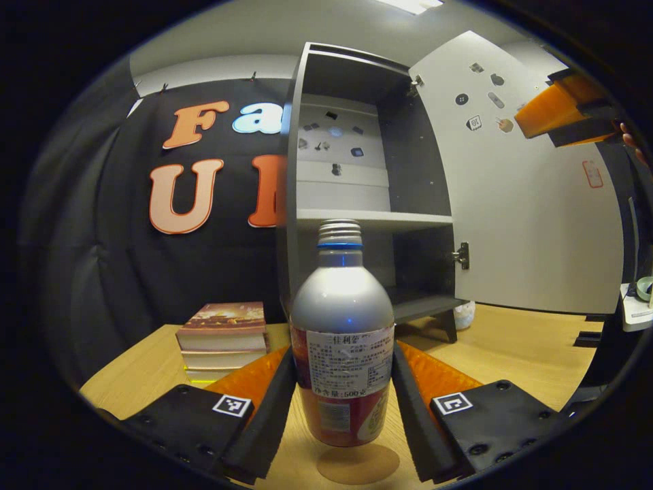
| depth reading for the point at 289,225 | 0.30 m |
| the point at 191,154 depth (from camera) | 0.65 m |
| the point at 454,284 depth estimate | 0.40 m |
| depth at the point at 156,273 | 0.62 m |
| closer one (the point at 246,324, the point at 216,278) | The point at 246,324 |
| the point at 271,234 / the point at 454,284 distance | 0.57 m |
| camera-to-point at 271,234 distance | 0.70 m |
